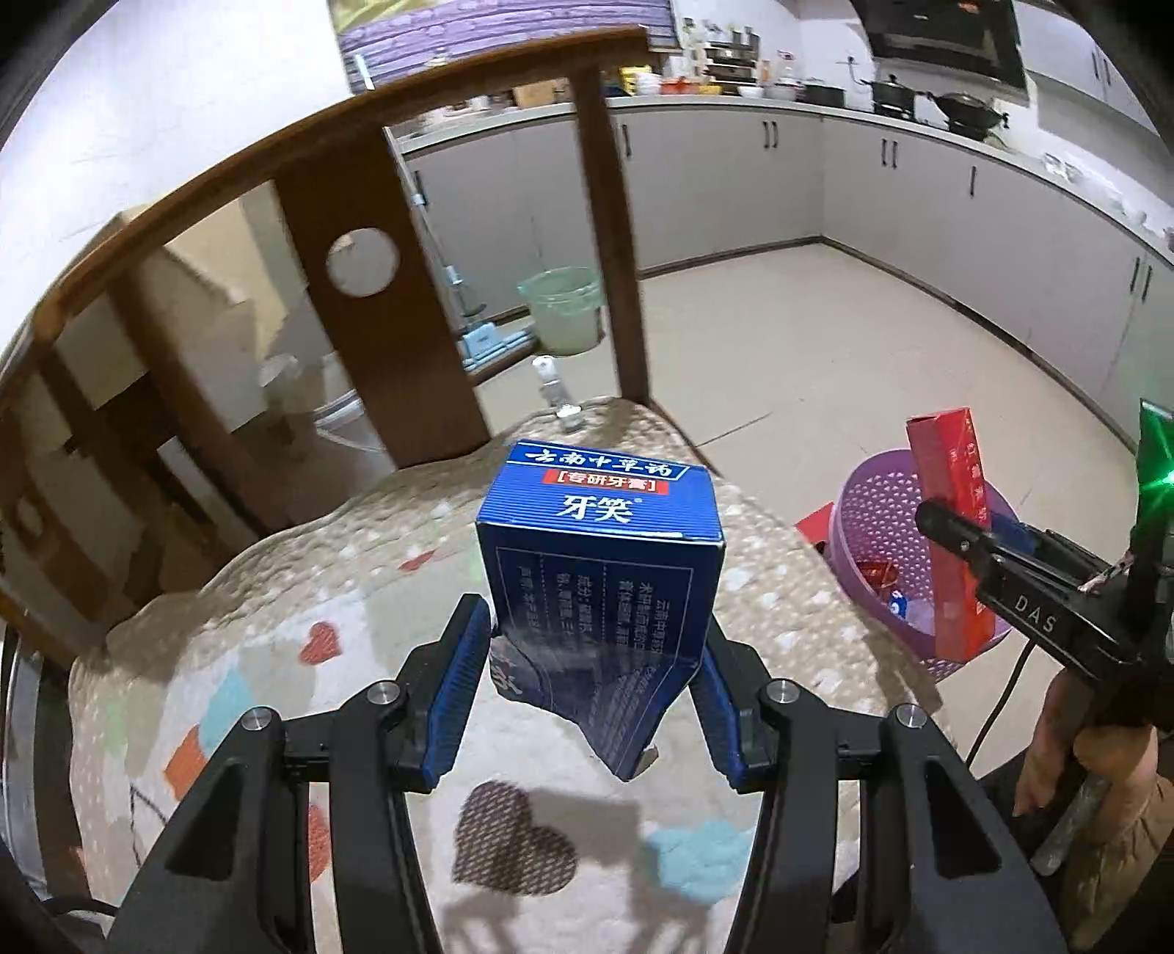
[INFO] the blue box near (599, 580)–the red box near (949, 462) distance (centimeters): 19.6
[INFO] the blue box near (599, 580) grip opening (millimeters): 46
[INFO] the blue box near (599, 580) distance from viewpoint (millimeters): 83
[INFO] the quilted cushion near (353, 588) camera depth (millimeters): 342
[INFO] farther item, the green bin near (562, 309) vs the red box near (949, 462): green bin
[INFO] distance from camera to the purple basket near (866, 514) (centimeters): 41.1
